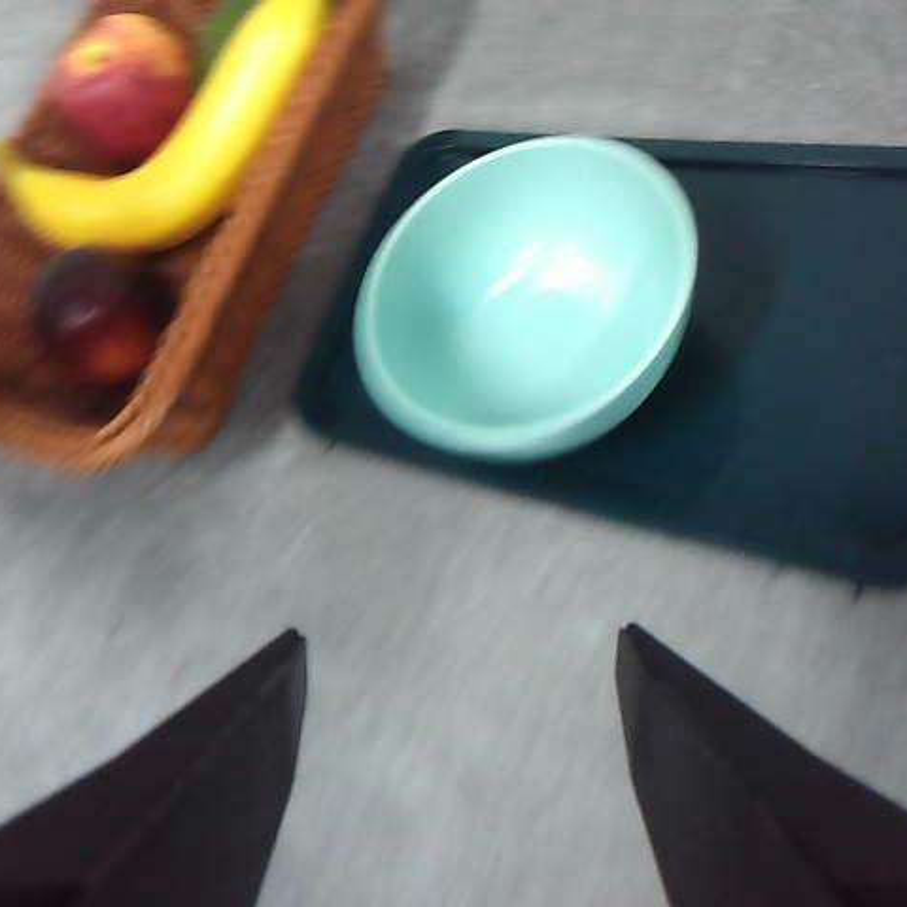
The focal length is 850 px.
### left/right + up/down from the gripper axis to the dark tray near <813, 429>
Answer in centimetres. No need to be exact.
Move the gripper 12 centimetres right and 3 centimetres down.

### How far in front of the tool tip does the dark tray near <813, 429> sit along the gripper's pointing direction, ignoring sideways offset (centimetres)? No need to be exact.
Roughly 17 centimetres.

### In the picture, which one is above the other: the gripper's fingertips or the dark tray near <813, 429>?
The dark tray near <813, 429> appears above the gripper's fingertips in the picture.

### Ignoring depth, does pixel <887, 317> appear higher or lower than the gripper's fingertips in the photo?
In the photo, pixel <887, 317> appears higher than the gripper's fingertips.

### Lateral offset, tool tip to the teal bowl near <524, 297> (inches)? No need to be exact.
1 inch right.

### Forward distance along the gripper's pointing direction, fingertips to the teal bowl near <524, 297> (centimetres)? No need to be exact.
Roughly 25 centimetres.

